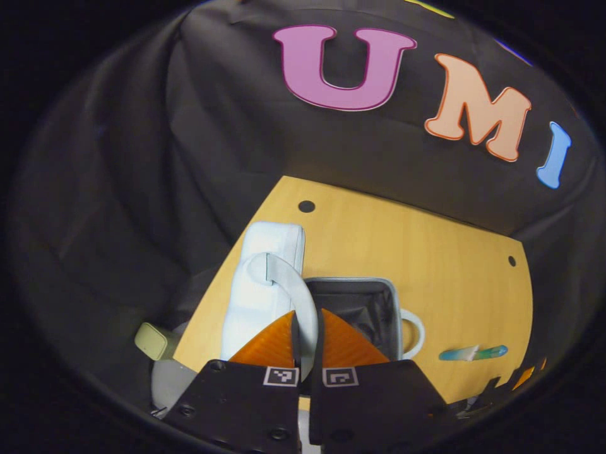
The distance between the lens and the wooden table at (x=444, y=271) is 44.1 cm.
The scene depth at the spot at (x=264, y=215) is 58.1 cm.
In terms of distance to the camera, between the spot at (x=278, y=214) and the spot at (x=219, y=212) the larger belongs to the spot at (x=219, y=212).
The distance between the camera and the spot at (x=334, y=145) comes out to 48.7 cm.
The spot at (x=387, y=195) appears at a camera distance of 57.9 cm.
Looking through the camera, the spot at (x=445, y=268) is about 44.6 cm away.
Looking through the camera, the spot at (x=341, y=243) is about 51.7 cm away.
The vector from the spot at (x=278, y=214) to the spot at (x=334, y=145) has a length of 27.3 cm.
